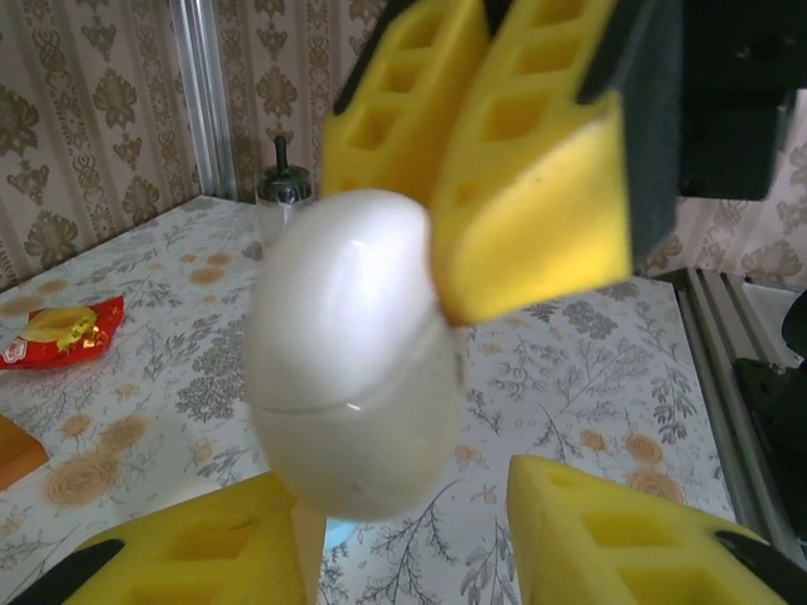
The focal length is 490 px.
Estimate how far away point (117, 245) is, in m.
0.624
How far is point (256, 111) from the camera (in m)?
0.746
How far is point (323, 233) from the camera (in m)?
0.060
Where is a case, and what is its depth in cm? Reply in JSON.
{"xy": [347, 359], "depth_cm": 5.5}
